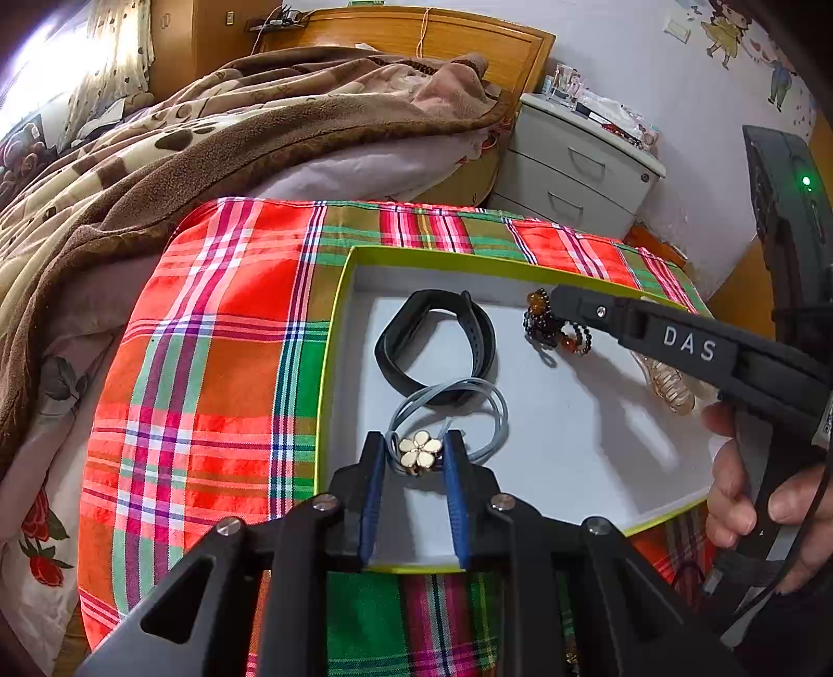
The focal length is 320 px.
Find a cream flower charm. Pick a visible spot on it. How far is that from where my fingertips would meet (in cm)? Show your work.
Where the fingertips would meet: at (411, 441), depth ≈ 13.1 cm
Cream flower charm: at (420, 452), depth ≈ 12.3 cm
Forward = object depth - fingertip depth = 12.3 - 13.1 = -0.8 cm
Right of the fingertips ≈ 0.4 cm
Down from the fingertips ≈ 0.2 cm
Straight-line distance = √(forward² + right² + down²) = √((-0.8)² + 0.4² + 0.2²) = 0.9 cm
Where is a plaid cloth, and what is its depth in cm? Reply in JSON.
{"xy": [203, 428], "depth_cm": 12.4}
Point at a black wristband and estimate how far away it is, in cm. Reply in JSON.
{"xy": [472, 318], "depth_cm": 16.4}
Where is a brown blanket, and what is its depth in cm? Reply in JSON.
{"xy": [273, 111], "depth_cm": 29.9}
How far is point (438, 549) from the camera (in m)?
0.114
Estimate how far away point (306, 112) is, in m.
0.328
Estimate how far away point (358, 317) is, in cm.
17.0
